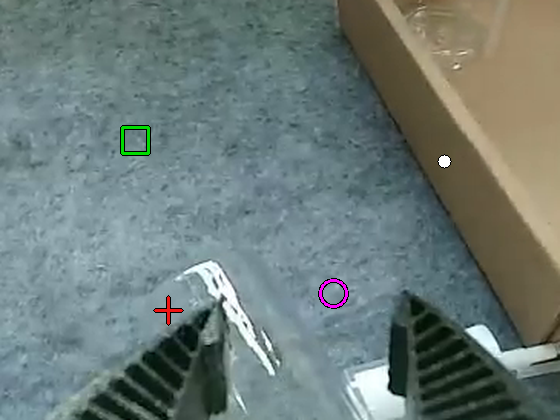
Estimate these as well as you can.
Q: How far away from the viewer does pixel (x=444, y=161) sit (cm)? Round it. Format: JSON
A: {"value_cm": 22}
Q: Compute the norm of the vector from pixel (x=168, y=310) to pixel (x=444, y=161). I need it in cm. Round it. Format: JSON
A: {"value_cm": 10}
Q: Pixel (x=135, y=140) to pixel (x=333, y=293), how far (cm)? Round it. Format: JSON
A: {"value_cm": 9}
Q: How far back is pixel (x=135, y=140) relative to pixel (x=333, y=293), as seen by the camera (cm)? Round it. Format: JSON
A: {"value_cm": 4}
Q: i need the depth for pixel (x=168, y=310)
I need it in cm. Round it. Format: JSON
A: {"value_cm": 22}
